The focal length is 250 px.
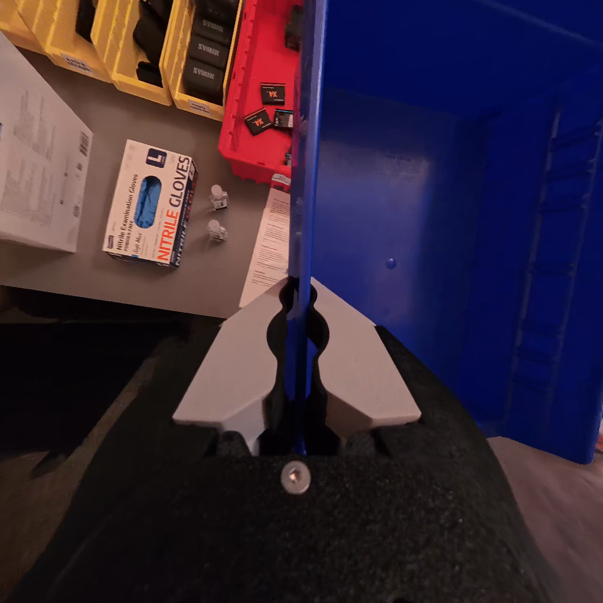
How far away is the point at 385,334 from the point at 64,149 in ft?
2.020

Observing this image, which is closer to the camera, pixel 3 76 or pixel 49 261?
pixel 3 76

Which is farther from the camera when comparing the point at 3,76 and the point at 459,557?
the point at 3,76

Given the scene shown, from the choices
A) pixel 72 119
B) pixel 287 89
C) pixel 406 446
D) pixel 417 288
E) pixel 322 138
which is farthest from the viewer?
pixel 287 89

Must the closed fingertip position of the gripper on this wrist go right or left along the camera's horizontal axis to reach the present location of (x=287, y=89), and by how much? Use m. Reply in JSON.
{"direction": "left", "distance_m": 0.033}

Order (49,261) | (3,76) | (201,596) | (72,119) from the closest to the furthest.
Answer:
1. (201,596)
2. (3,76)
3. (72,119)
4. (49,261)

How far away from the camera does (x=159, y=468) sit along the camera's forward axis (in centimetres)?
5.4

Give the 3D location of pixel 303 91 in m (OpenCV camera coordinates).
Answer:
(0.001, -0.101, 0.122)

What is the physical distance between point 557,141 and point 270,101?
1.859ft

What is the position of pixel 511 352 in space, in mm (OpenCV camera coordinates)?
(178, 44, 215)

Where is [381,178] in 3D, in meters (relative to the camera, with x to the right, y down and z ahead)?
(0.066, -0.101, 0.208)

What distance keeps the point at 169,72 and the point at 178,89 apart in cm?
3.4

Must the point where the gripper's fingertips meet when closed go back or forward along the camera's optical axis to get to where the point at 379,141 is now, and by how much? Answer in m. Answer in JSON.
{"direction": "forward", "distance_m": 0.051}

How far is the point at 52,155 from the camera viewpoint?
0.409 meters

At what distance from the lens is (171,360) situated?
1219 mm

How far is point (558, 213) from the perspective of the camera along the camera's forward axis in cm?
18.6

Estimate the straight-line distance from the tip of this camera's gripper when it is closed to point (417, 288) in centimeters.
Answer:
13.1

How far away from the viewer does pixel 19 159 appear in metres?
0.353

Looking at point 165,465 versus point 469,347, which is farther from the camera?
point 469,347

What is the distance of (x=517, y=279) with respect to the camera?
0.694ft

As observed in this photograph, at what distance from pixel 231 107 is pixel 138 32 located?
23.6 cm

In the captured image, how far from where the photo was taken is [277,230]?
0.579 m

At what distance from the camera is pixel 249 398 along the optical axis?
0.226 feet

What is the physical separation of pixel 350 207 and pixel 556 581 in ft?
0.668

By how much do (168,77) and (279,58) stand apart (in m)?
0.271

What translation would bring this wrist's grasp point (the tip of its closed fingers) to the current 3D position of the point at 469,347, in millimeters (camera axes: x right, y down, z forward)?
(162, 59, 92)

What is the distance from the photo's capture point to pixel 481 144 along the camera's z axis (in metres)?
0.225
